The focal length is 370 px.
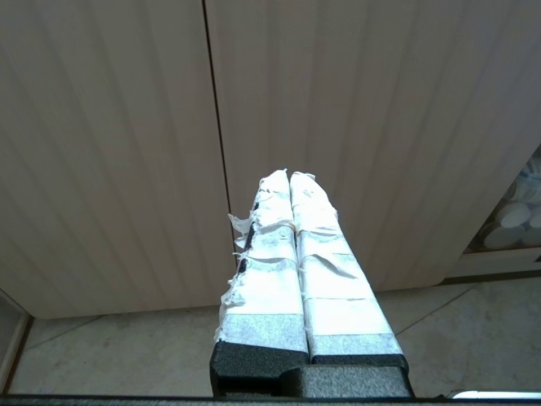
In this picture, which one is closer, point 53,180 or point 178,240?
point 53,180

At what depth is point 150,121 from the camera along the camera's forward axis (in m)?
0.405

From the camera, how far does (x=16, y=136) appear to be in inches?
15.80

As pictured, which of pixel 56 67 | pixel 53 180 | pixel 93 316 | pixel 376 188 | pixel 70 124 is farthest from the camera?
pixel 93 316

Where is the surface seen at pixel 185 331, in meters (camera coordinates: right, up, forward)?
(-0.183, -0.276, 0.778)

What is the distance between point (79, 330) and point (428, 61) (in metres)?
0.816

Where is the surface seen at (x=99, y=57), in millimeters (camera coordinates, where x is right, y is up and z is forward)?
(-163, 138, 345)

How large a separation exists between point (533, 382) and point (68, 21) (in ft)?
3.086

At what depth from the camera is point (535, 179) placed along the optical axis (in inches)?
25.87

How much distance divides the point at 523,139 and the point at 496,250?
375 millimetres

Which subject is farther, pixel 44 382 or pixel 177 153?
pixel 44 382

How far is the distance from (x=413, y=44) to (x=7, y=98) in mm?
416

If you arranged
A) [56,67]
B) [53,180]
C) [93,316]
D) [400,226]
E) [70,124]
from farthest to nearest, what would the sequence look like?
[93,316], [400,226], [53,180], [70,124], [56,67]

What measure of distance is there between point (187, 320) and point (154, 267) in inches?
8.75

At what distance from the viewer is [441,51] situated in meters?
0.384

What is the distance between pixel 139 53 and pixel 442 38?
0.297m

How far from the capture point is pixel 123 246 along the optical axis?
1.881ft

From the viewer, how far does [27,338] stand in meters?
0.763

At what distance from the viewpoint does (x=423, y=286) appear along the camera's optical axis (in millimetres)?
795

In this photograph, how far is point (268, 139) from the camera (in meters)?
0.444

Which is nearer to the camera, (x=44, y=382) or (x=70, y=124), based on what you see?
(x=70, y=124)

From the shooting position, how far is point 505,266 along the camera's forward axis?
0.808 meters

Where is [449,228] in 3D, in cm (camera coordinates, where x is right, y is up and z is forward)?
(30.5, -4.3, 63.5)
